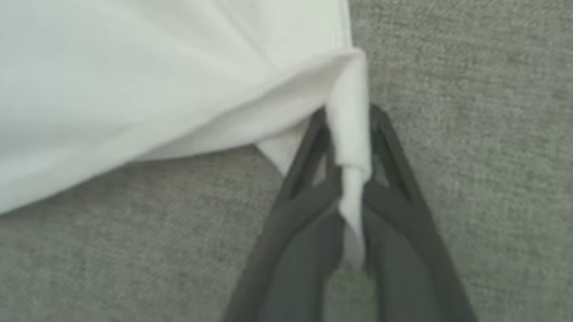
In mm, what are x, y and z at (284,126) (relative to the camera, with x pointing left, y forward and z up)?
(0, 99, 6)

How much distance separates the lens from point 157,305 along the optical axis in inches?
4.41

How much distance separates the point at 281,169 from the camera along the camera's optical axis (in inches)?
4.09

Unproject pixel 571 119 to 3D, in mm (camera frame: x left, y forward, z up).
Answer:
(-52, 94, 7)

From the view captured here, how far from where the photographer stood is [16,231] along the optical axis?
4.70 inches

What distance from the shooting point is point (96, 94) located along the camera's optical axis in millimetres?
105

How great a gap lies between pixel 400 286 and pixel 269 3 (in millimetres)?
57

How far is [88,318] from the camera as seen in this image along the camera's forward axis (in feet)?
0.378

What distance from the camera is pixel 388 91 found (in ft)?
0.333

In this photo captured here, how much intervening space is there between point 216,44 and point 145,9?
17mm

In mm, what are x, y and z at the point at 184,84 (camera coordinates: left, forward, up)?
(19, 102, 15)

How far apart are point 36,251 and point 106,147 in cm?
2.9

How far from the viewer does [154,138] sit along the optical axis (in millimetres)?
103

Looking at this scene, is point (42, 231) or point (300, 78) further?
point (42, 231)

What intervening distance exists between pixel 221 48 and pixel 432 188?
48mm

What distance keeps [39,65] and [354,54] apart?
63 mm

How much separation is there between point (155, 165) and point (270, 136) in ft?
0.087

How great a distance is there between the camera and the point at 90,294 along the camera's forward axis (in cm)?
11.5

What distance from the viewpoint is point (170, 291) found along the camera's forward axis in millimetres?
111
